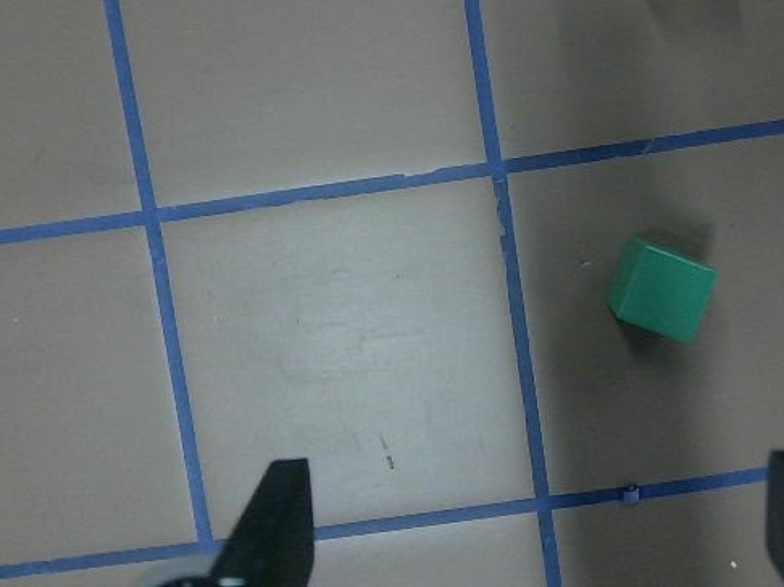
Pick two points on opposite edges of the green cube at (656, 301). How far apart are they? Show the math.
True size ≈ 4.9 cm
Opposite edges: (647, 328), (674, 254)
Size in pixels = √((674 - 647)² + (328 - 254)²) = 79 px
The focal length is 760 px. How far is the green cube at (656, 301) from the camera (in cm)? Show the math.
Distance from the camera = focal length · true size / size in pixels = 760 · 4.9 / 79 = 47.1 cm
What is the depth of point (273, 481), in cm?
13.0
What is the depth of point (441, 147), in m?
0.509
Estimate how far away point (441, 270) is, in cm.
51.8
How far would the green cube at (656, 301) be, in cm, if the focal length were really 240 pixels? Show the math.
Distance from the camera = focal length · true size / size in pixels = 240 · 4.9 / 79 = 14.9 cm
